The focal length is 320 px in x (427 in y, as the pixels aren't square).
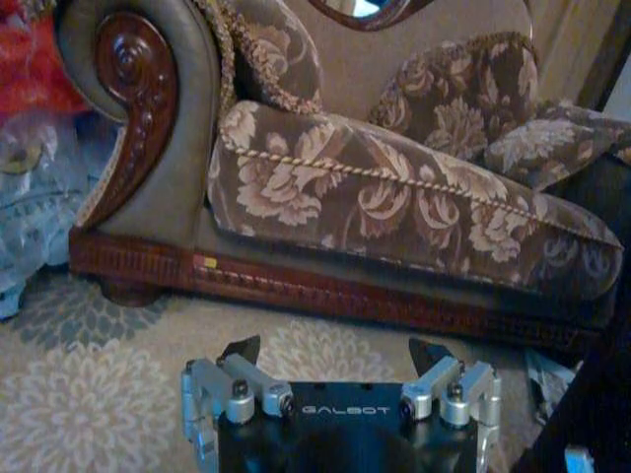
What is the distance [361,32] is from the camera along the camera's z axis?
5.073ft

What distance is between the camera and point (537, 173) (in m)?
1.198

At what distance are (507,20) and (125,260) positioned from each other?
190.7 cm

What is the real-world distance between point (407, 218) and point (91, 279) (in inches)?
33.24

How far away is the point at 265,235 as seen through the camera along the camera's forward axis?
74.4 cm

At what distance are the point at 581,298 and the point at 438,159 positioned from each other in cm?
63.6

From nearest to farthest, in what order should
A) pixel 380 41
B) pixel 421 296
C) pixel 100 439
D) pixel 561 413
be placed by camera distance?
1. pixel 100 439
2. pixel 561 413
3. pixel 421 296
4. pixel 380 41

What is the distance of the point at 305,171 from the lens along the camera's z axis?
0.722 m

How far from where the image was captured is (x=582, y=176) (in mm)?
1194

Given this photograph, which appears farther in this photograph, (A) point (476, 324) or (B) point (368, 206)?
(A) point (476, 324)

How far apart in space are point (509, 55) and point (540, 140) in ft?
1.327

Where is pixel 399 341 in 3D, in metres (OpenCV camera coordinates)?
(0.272, 0.264, 1.100)

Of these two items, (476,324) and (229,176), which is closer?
(229,176)

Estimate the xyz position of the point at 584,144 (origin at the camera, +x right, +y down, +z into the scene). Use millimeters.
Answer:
(984, -264, 1190)

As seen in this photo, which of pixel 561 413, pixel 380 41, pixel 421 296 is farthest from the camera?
pixel 380 41

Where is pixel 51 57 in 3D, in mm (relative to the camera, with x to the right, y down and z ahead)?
(-602, -304, 713)

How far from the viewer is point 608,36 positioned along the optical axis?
2426mm

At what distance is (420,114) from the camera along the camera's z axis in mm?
1369

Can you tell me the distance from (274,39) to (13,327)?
2.482 ft

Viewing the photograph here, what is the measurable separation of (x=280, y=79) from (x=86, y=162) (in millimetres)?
526

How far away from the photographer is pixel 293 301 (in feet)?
2.983

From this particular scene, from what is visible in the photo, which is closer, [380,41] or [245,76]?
[245,76]

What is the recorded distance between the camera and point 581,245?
38.51 inches
